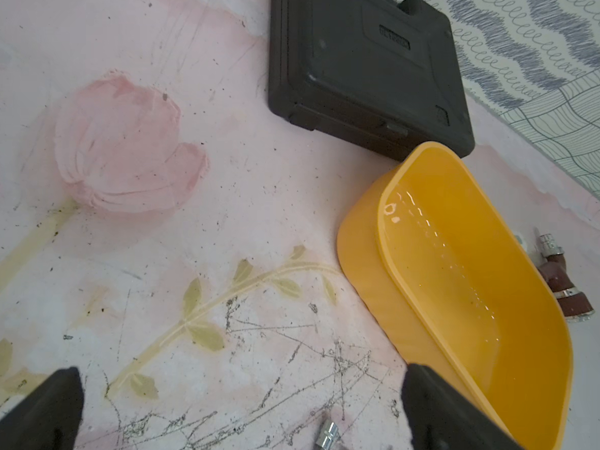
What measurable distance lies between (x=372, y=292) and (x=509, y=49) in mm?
442

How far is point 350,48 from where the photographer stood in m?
0.312

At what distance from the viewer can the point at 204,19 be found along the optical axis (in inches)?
11.89

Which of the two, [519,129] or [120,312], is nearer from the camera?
[120,312]

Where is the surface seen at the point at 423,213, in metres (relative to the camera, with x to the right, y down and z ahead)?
(0.135, -0.015, 0.417)

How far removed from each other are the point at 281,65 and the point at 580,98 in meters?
0.537

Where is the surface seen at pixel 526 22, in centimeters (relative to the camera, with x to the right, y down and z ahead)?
(30.0, -25.8, 50.0)

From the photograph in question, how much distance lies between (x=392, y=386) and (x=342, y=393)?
5.8 cm

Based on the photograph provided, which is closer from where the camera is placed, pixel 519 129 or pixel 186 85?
pixel 186 85

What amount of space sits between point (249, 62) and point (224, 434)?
29.3cm

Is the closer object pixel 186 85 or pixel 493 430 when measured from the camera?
pixel 493 430

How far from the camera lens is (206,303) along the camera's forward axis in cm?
24.5

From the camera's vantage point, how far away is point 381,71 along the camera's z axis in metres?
0.331

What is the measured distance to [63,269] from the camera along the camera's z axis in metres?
0.194

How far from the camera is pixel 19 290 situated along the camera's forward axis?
0.178m

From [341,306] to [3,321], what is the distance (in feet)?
0.815

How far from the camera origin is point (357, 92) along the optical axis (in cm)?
30.4

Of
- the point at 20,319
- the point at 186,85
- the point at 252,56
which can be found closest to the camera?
the point at 20,319

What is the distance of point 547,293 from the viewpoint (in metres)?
0.397

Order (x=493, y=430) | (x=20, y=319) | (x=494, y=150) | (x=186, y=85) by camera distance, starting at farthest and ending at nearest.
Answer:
(x=494, y=150), (x=186, y=85), (x=20, y=319), (x=493, y=430)

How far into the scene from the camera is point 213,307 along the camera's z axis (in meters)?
0.247

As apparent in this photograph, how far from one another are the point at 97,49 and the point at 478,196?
37.8cm

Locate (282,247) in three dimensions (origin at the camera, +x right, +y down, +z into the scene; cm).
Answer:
(-1.7, 1.7, 29.6)
